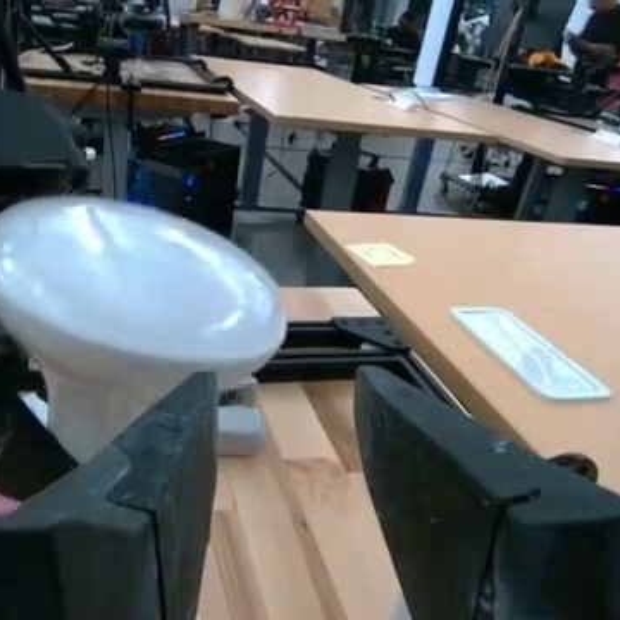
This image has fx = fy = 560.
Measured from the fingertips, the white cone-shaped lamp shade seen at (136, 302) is five centimetres away.
